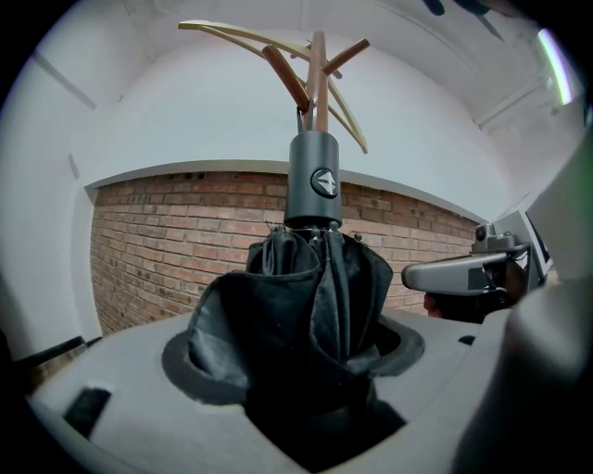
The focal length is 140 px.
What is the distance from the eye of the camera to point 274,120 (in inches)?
17.53

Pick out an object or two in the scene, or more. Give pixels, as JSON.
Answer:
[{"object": "umbrella", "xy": [305, 305]}, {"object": "coat stand", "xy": [318, 64]}]

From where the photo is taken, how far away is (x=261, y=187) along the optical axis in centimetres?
57.2

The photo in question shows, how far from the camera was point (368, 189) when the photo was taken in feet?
1.980

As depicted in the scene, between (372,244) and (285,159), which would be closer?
(285,159)

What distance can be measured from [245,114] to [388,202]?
756 millimetres

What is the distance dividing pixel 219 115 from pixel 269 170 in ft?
1.138

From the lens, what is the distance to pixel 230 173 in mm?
567

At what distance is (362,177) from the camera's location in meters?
0.482

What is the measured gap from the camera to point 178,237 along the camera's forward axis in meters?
0.537

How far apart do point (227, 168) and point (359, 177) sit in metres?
0.514

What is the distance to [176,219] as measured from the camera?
0.541 m

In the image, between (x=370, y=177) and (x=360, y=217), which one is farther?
(x=360, y=217)

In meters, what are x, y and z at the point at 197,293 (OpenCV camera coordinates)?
(-0.449, 0.262, 0.528)

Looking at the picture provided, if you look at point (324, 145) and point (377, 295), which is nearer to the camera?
point (377, 295)

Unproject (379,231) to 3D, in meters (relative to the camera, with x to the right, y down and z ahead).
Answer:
(0.382, -0.020, 0.595)

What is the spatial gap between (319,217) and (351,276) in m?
0.037

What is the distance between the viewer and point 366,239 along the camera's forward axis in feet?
1.932
